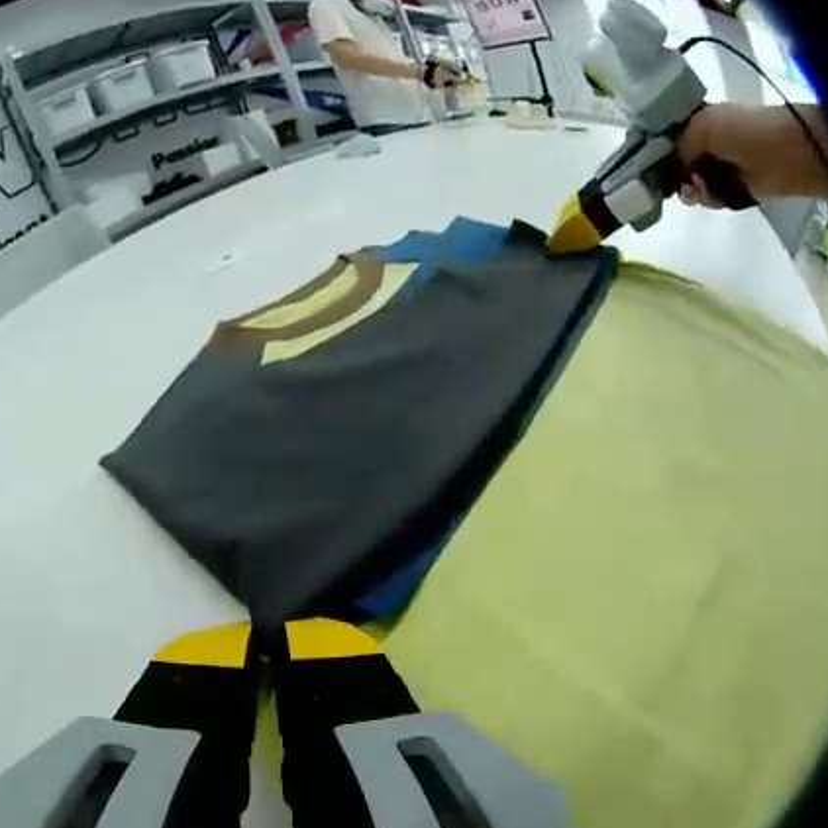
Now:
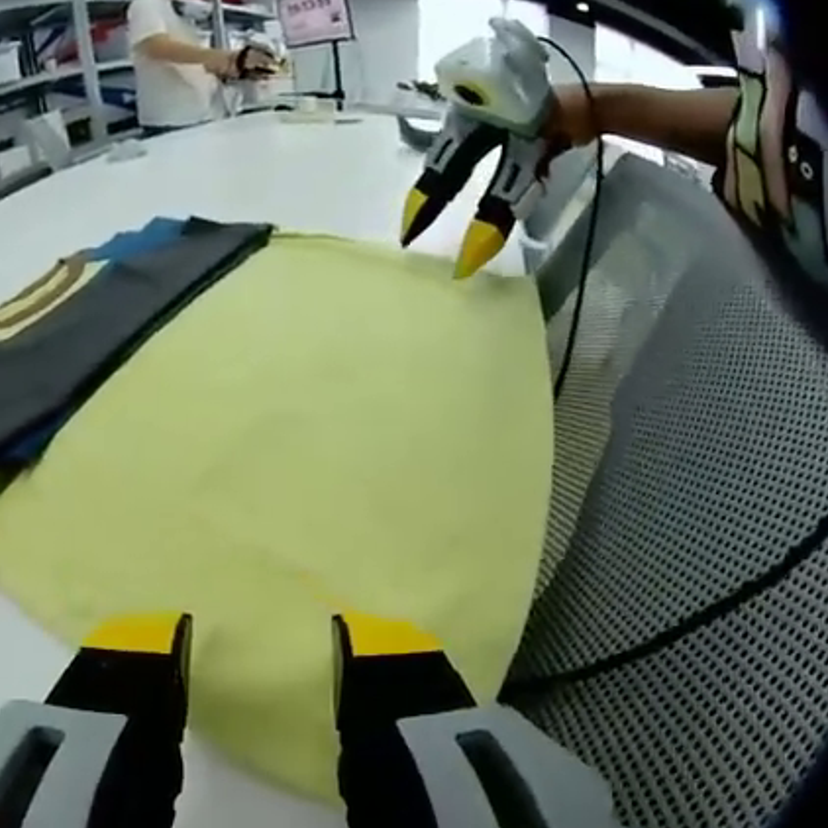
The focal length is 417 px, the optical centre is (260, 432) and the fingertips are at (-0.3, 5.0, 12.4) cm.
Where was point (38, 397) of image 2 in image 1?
[403, 473]
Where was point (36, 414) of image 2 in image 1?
[405, 509]
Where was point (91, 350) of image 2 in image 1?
[472, 405]
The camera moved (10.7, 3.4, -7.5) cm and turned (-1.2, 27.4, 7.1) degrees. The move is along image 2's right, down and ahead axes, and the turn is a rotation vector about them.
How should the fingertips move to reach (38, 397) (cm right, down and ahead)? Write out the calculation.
Same point in image 1: (403, 473)
Lens distortion: too large to triangulate
Estimated depth ≈ 21.9 cm
Right of the camera ≈ -13.0 cm
Down from the camera ≈ -2.1 cm
From the fingertips = (right, down, depth) − fingertips = (-13.0, -2.1, 21.9) − (-0.3, 5.0, 12.4) = (-12.7, -7.1, 9.5) cm
Would the fingertips close on that exact spot? no
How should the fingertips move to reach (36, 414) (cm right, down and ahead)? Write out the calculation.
Same point in image 1: (405, 509)
Lens distortion: too large to triangulate
Estimated depth ≈ 20.3 cm
Right of the camera ≈ -12.1 cm
Down from the camera ≈ -1.0 cm
From the fingertips = (right, down, depth) − fingertips = (-12.1, -1.0, 20.3) − (-0.3, 5.0, 12.4) = (-11.8, -6.0, 7.9) cm
Would the fingertips close on that exact spot? no
